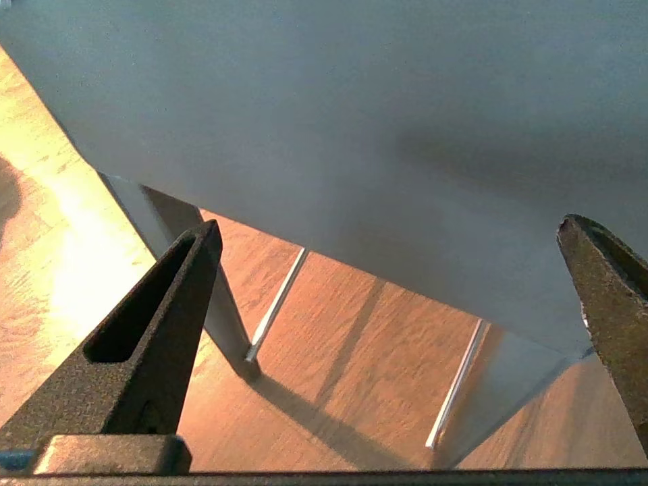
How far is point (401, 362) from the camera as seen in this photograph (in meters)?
0.75

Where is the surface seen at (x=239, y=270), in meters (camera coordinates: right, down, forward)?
(-0.164, 0.054, 0.879)

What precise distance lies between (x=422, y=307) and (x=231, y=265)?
0.39 meters

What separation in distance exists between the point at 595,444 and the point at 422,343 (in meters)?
0.31

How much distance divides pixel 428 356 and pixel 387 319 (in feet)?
0.32

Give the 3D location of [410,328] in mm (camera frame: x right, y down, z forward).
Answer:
(157, 155, 780)

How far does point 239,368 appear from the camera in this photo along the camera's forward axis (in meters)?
0.77

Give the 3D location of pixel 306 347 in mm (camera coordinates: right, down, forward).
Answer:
(-30, 188, 785)

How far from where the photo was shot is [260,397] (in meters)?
0.75

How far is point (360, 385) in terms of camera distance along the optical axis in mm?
737

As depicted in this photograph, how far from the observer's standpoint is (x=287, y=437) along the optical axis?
70.8 centimetres

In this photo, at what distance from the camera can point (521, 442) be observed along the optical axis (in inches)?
26.34

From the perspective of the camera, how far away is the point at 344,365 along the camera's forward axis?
2.486 ft

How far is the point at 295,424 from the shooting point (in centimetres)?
71.9

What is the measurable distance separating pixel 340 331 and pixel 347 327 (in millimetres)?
15

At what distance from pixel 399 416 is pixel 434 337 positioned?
15.3cm

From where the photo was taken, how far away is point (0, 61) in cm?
147.1

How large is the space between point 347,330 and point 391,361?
0.10 m
